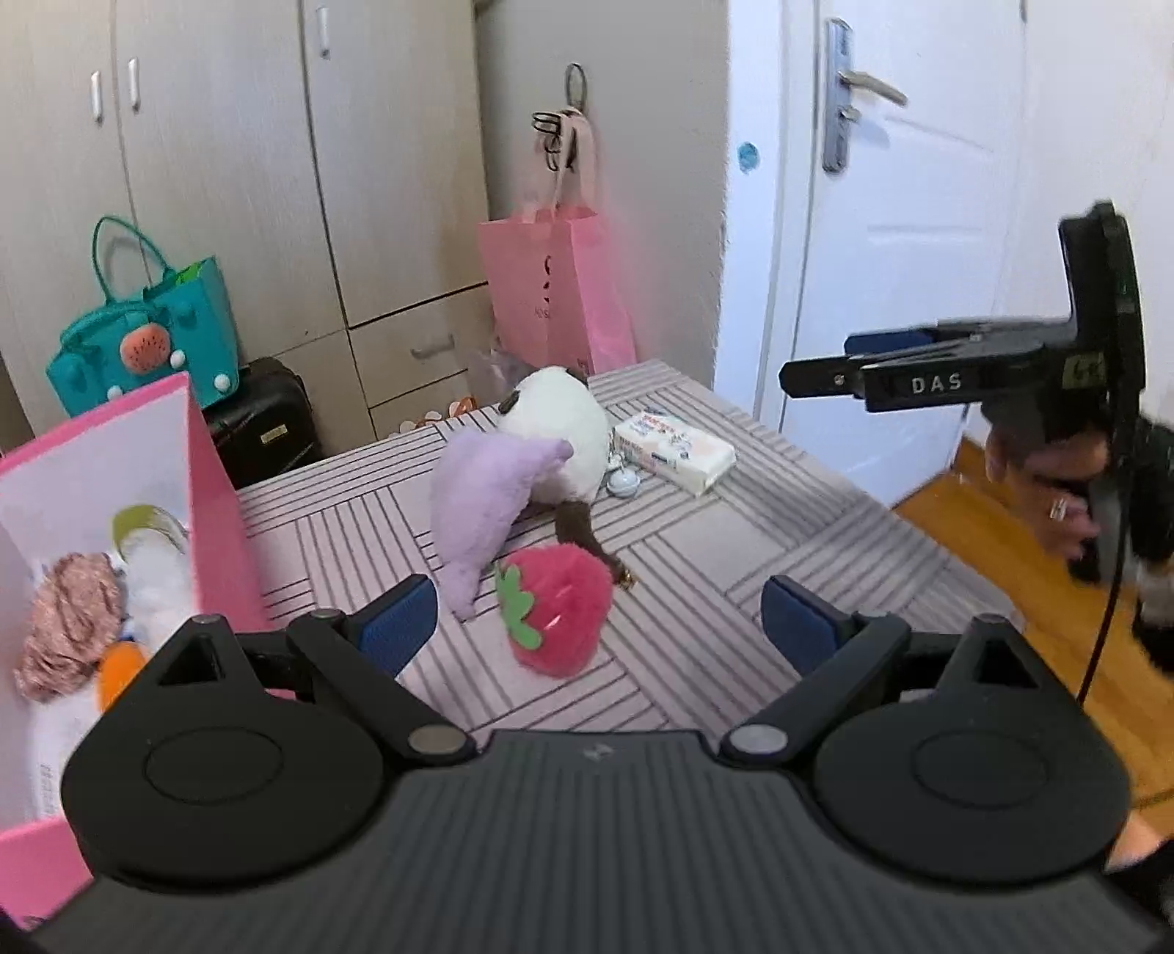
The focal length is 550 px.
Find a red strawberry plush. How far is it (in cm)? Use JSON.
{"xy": [558, 607], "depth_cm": 23.7}
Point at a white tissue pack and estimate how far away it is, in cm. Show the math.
Location: (674, 449)
Edges: (620, 423), (726, 475)
Span in pixels = sqrt((726 - 620)**2 + (475 - 423)**2) = 118 px
True span ~ 8.3 cm
Distance = focal length * true span / span in pixels = 550 * 8.3 / 118 = 38.7 cm
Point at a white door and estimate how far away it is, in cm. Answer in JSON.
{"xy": [903, 220], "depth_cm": 74.3}
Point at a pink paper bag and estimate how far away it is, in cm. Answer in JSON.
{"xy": [558, 293], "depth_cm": 81.1}
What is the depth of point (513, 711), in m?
0.232
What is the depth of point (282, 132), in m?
0.729
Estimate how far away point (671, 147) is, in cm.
61.2
